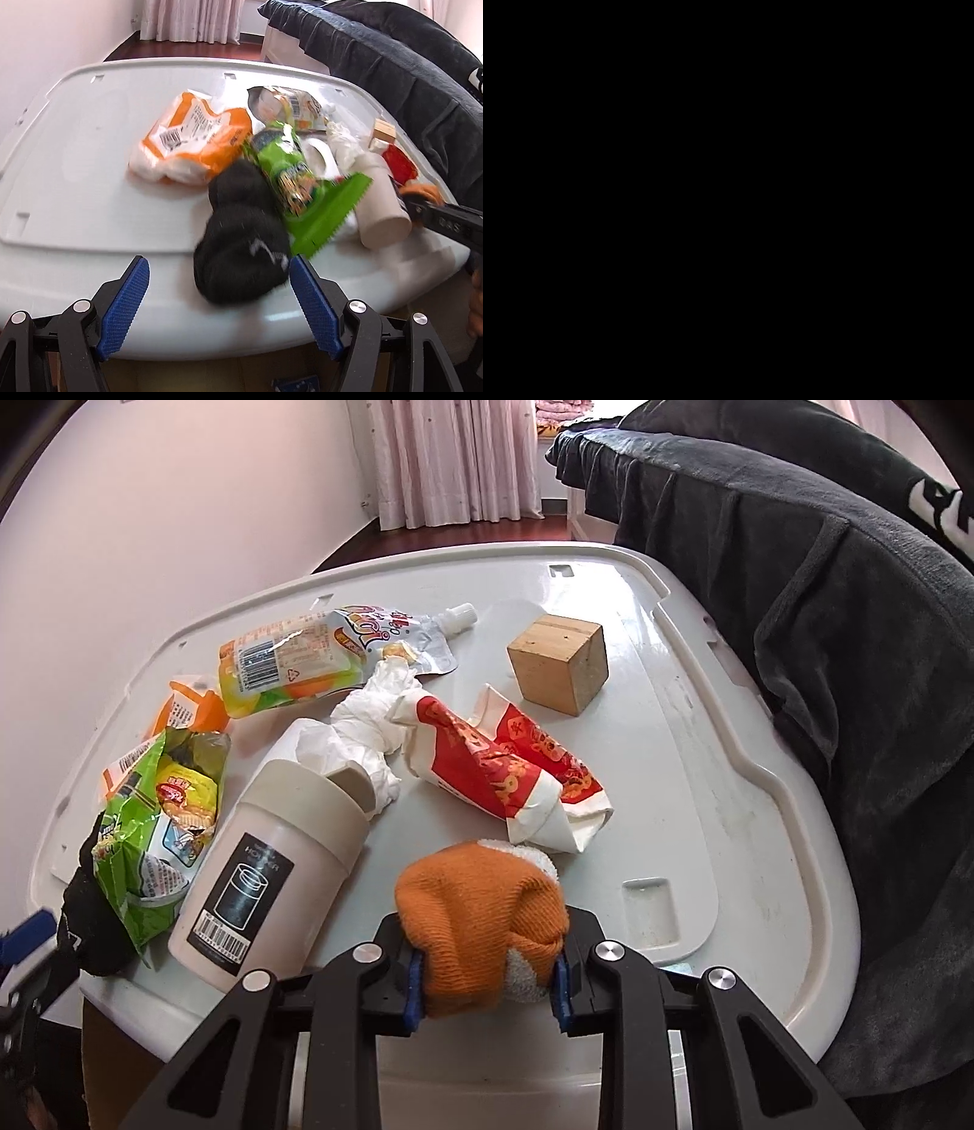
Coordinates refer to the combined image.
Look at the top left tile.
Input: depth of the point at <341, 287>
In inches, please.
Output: about 6.1 inches
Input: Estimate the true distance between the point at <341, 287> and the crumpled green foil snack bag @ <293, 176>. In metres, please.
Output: about 0.089 metres
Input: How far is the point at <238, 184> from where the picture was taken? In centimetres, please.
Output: about 14.8 centimetres
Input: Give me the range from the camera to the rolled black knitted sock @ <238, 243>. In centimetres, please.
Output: about 11.9 centimetres
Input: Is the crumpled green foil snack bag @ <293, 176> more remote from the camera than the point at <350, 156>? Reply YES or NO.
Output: NO
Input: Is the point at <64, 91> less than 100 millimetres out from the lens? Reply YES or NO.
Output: NO
